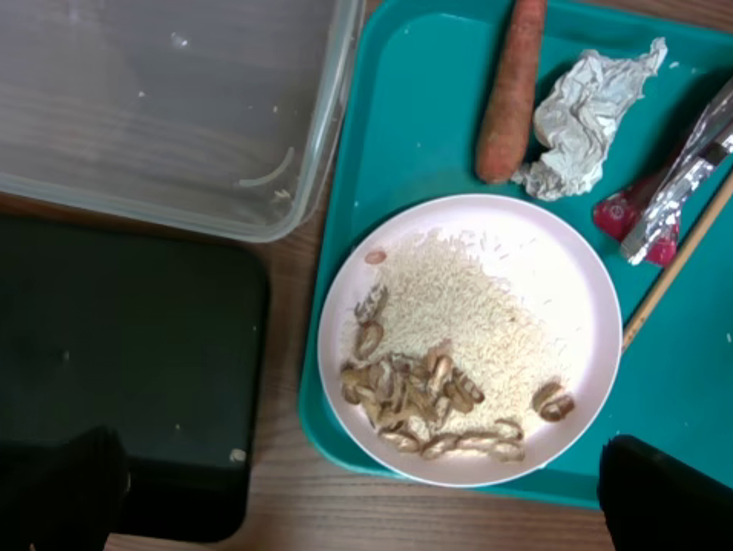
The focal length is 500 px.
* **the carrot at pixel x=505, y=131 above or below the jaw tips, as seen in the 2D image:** above
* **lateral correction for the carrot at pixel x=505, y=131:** right
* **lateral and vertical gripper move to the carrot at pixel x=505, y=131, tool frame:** right: 7.8 centimeters, up: 2.4 centimeters
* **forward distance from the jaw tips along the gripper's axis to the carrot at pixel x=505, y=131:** 21.1 centimeters
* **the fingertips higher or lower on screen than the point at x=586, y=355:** lower
